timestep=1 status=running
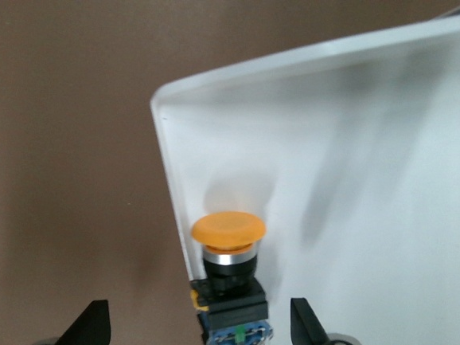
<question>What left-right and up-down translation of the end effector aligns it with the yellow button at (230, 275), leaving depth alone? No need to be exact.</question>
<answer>Right 0.02 m, up 0.02 m</answer>
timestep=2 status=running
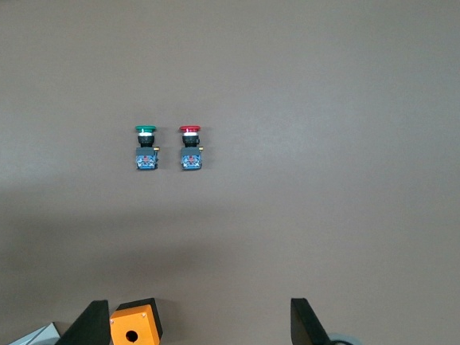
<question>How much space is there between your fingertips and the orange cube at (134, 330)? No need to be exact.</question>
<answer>0.44 m</answer>
